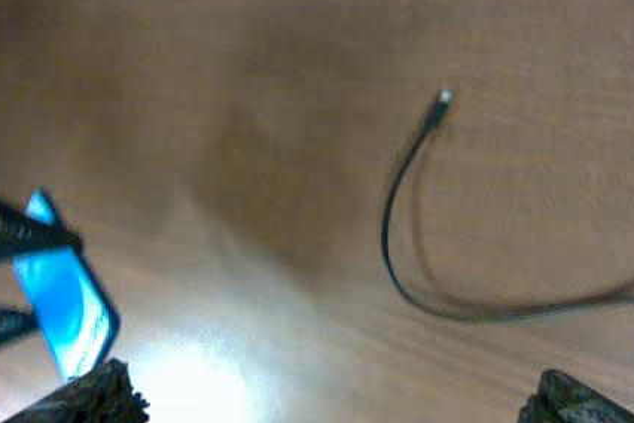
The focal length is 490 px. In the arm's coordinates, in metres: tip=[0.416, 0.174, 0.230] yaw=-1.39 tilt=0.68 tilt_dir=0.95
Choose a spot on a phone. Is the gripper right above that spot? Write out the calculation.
Phone: pixel (75, 310)
Spot straight below the gripper: (522, 284)
Gap right in the picture: about -0.271 m
Gap up in the picture: about -0.024 m
Picture right, in the arm's axes = (cos(yaw), sin(yaw)) = (cos(-1.39), sin(-1.39)) = (0.180, -0.984)
Picture up, in the arm's axes = (-sin(yaw), cos(yaw)) = (0.984, 0.180)
Move = gap right * picture right + gap up * picture up = -0.271 * (0.180, -0.984) + (-0.024) * (0.984, 0.180) = (-0.072, 0.262) m
Goal = tip + move = (0.416, 0.174) + (-0.072, 0.262) = (0.344, 0.436) m
Distance to move = sqrt((-0.072)^2 + 0.262^2) = 0.272 m
Lined up (within 0.02 m)? 0.272 >= 0.02, so no
